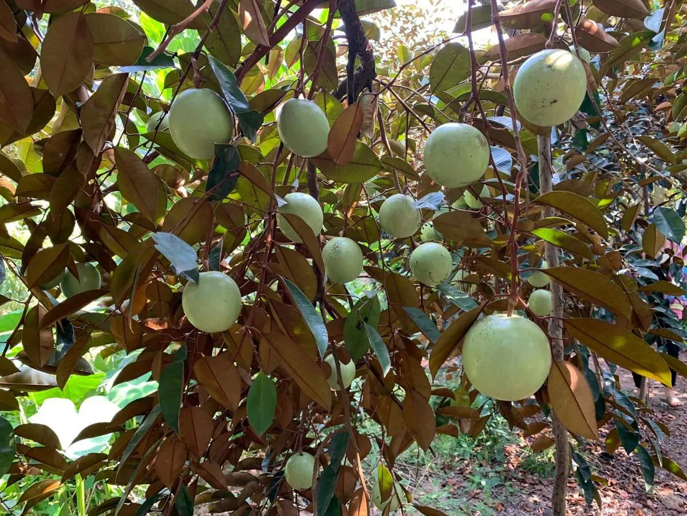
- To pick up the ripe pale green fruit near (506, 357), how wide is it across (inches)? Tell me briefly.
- That'd be about 3.1 inches.
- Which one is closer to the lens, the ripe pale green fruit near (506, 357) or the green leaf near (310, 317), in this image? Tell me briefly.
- The ripe pale green fruit is closer.
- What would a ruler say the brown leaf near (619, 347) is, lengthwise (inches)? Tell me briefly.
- 4.3 inches.
